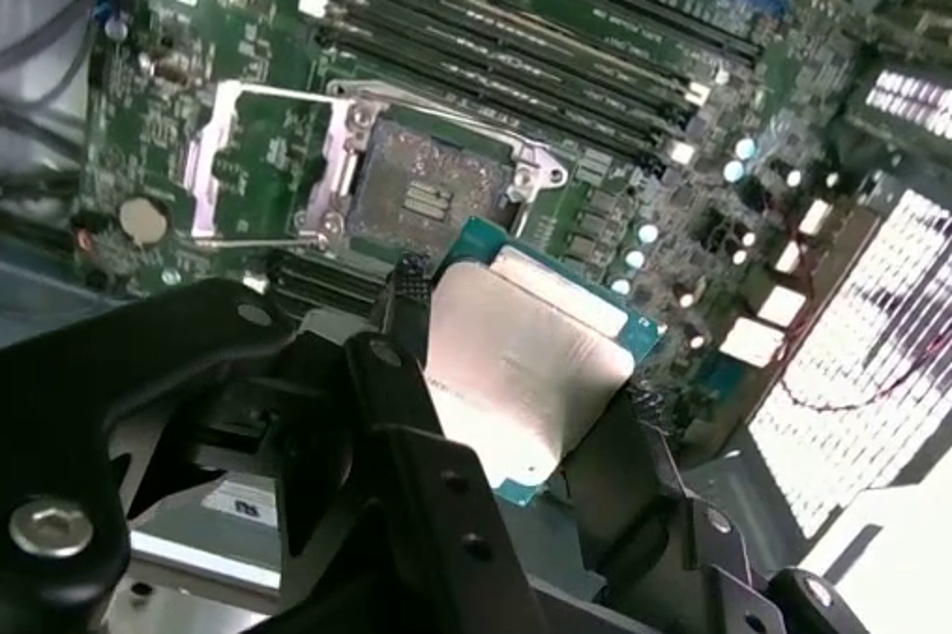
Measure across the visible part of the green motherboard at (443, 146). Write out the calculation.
Physical size ≈ 29.0 cm
Edge pixels: (90, 111), (798, 183)
Size in the image = √((798 − 90)² + (183 − 111)²) = 712 px
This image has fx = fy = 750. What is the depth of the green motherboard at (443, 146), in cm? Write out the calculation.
Depth = focal length × physical size / size in the image = 750 × 29.0 / 712 = 30.5 cm
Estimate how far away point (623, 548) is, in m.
0.130
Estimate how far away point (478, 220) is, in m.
0.135
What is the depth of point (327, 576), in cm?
9.3
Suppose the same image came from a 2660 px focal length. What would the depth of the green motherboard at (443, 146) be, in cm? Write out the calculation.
Depth = focal length × physical size / size in the image = 2660 × 29.0 / 712 = 108.3 cm
